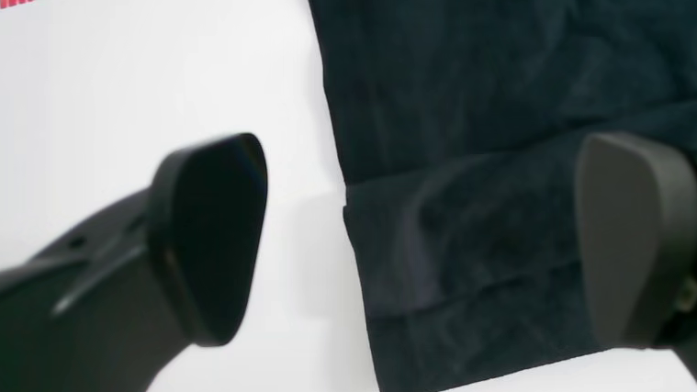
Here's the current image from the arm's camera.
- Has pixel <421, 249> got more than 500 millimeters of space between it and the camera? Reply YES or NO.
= NO
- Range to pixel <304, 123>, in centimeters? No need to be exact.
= 24
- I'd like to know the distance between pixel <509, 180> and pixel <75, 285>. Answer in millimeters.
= 174
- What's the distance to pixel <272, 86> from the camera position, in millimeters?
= 241
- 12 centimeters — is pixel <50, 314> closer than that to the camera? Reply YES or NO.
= YES
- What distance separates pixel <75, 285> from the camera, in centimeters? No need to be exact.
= 7
